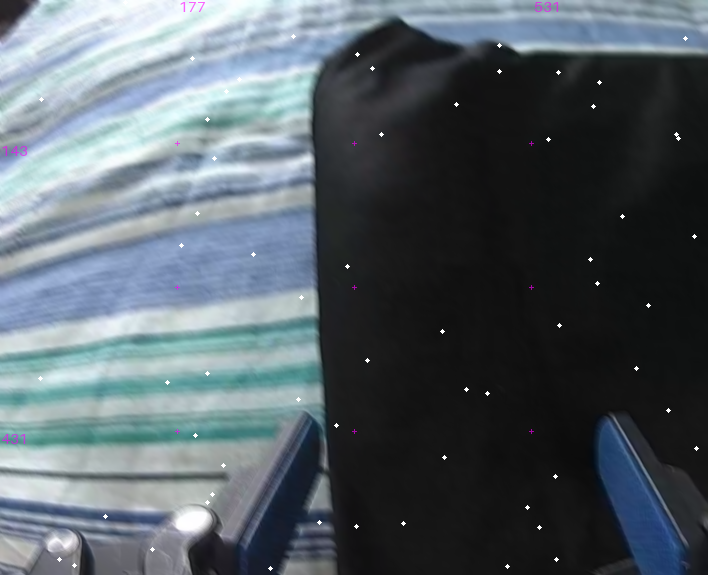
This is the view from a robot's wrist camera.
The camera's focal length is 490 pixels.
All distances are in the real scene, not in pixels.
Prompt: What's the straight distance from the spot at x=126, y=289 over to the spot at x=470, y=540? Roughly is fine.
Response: about 18 centimetres

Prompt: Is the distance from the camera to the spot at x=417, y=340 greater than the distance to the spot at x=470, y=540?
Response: yes

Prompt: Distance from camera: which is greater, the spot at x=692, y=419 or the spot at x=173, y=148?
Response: the spot at x=173, y=148

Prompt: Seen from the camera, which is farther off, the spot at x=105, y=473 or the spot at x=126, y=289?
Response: the spot at x=126, y=289

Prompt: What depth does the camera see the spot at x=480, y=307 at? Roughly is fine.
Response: about 15 centimetres

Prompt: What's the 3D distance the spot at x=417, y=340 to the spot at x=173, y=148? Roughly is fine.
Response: about 22 centimetres

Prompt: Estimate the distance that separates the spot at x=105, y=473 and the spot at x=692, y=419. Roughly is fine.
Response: about 21 centimetres

